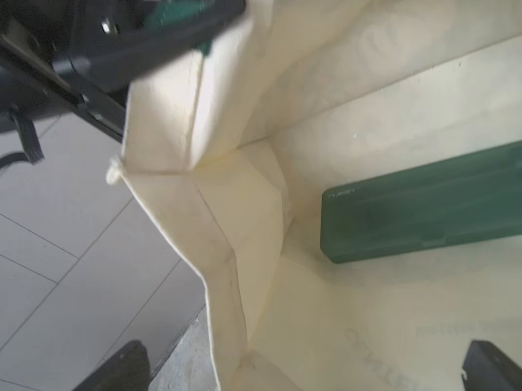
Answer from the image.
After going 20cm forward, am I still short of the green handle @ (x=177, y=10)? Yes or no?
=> No.
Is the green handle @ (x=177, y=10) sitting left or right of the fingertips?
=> Left, I think.
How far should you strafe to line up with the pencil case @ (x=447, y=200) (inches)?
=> Looks like 4.1in to the right.
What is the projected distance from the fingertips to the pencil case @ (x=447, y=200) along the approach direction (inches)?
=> Looks like 5.9in.
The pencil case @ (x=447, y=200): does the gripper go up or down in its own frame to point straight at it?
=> Go down.
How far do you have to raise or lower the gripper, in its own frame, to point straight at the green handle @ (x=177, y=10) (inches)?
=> Move 3.1in up.
